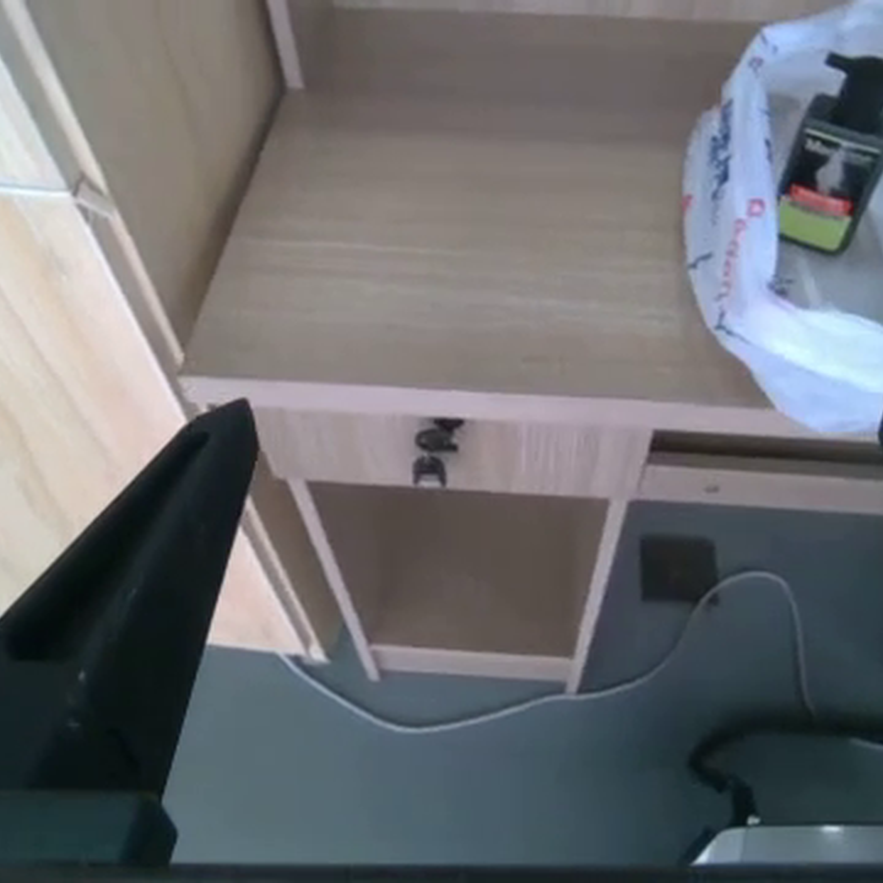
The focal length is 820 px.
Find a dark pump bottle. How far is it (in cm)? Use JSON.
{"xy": [847, 136], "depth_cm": 52.7}
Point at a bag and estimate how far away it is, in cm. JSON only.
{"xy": [847, 327], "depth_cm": 44.5}
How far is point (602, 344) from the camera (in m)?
0.55
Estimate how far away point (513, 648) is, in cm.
105.0
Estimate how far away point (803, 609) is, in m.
1.20
